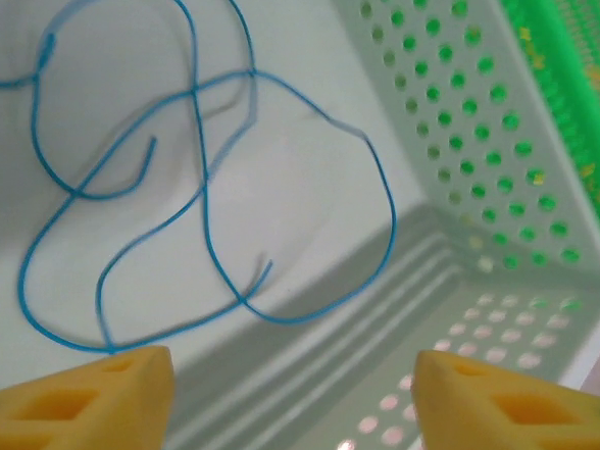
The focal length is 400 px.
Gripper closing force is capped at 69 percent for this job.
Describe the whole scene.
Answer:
Thin blue strands lie in loose, crossing loops on the floor of a pale container with perforated walls. Two blurry yellow-orange gripper fingers reach in from the bottom corners. Something bright green shows beyond the wall at the upper right.
Q: distance between the pale green basket located at (450, 127) and the spot at (564, 291) (centimetres)? Just the number.
Answer:
10.2
Would you say the pale green basket located at (450, 127) sits under 13 cm away from the camera?
Answer:
No.
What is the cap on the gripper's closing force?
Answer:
69 percent
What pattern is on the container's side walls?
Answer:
Rows of small holes
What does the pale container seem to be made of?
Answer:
Plastic
